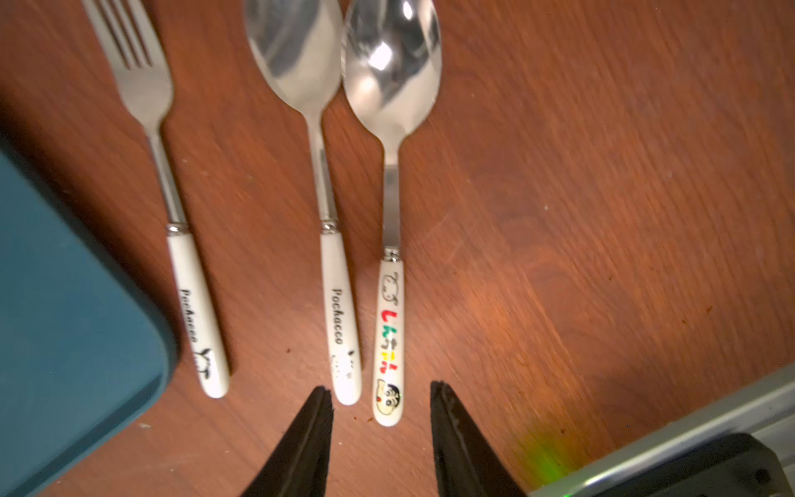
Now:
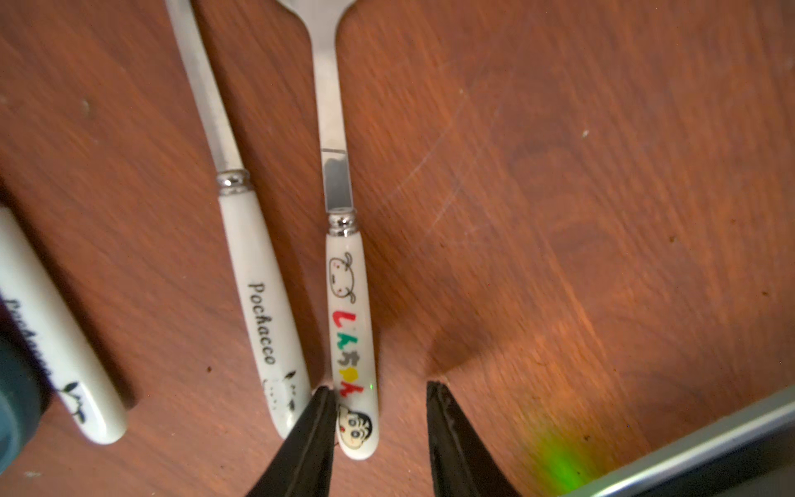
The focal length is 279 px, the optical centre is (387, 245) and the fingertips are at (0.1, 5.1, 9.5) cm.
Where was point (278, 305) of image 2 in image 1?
[347, 305]
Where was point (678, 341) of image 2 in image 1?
[625, 354]
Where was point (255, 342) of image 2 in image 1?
[331, 327]
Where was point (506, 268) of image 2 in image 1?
[497, 291]
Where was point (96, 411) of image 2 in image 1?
[215, 372]
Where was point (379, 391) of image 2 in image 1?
[405, 374]
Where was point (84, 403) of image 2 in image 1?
[211, 364]
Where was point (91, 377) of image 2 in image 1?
[215, 348]
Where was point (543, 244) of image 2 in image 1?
[522, 277]
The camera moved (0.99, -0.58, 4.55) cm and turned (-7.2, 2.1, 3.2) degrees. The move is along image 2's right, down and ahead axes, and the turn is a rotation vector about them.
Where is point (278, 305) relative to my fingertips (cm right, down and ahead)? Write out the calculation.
Same point in image 1: (347, 305)
Lens distortion: small
Without the rotation = (347, 305) rotated by (7.2, -2.1, -3.2) degrees = (340, 272)
Shift in x = 340 - 278 = 62 px
Pixels from centre = 340 - 387 = -47 px
Depth = (focal length × move right - pixels from centre × move ahead) / shift = (279 × 0.99 - (-47) × 4.55) / 62 = (276.21 - (-213.85)) / 62 = 490.06 / 62 = 7.9 cm
Right of the camera = (x - centre x) × depth / focal length = (278 - 387) × 7.9 / 279 = -3.1 cm
Down from the camera = (y - centre y) × depth / focal length = (305 - 245) × 7.9 / 279 = 1.7 cm
Offset = (right, down, depth) - fingertips = (-3.1, 1.7, 7.9) - (0.1, 5.1, 9.5) = (-3.2, -3.4, -1.6) cm
If I closed now, would that point be between the fingertips? no
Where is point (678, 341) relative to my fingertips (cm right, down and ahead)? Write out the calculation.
Same point in image 1: (625, 354)
Lens distortion: small
Without the rotation = (625, 354) rotated by (7.2, -2.1, -3.2) degrees = (604, 301)
Shift in x = 604 - 678 = -74 px
Pixels from centre = 604 - 387 = 217 px
Depth = (focal length × move right - pixels from centre × move ahead) / shift = (279 × 0.99 - 217 × 4.55) / (-74) = (276.21 - 987.35) / (-74) = -711.14 / (-74) = 9.6 cm
Right of the camera ≈ 10.1 cm
Down from the camera ≈ 3.1 cm
Offset = (right, down, depth) - fingertips = (10.1, 3.1, 9.6) - (0.1, 5.1, 9.5) = (10.0, -2.0, 0.1) cm
If I closed now, would that point be between the fingertips? no
